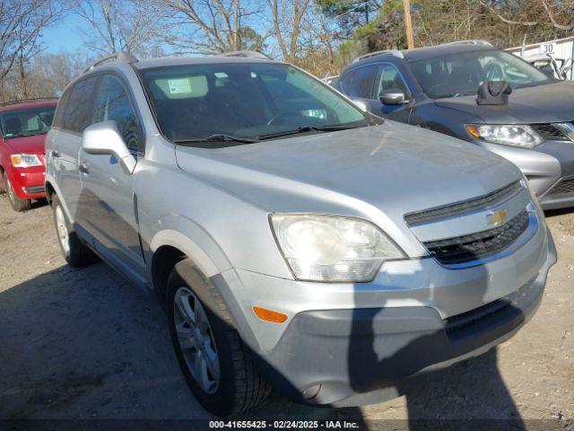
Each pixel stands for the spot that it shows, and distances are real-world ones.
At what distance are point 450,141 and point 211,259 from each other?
154cm

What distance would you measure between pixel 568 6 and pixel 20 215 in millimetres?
19216

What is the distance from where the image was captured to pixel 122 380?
9.48ft

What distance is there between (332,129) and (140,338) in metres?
1.84

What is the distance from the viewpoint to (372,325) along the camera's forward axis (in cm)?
182

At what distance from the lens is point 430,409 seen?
7.73 feet

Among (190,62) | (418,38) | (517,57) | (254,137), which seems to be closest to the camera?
(254,137)

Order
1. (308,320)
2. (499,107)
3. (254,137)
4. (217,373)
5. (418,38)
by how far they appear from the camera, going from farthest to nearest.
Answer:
(418,38)
(499,107)
(254,137)
(217,373)
(308,320)

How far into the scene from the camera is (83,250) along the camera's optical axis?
4.64 metres

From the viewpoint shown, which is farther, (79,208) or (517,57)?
(517,57)

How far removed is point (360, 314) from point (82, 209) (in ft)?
9.42

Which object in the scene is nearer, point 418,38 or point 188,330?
point 188,330

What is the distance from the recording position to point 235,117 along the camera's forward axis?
304 cm

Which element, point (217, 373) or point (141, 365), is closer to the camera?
point (217, 373)

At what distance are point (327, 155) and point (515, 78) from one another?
4026 millimetres

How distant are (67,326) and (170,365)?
1132 mm

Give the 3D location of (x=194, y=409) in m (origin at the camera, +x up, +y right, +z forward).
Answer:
(-0.99, -0.47, 2.55)

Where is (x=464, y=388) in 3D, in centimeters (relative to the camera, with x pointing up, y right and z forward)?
(-85, 87, 248)

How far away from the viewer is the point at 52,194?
16.2 feet

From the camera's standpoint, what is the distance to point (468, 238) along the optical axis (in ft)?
6.62

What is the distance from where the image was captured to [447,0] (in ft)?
76.9

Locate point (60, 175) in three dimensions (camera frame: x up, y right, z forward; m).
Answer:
(0.35, -1.96, 4.36)

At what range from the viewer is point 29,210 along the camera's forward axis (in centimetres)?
776
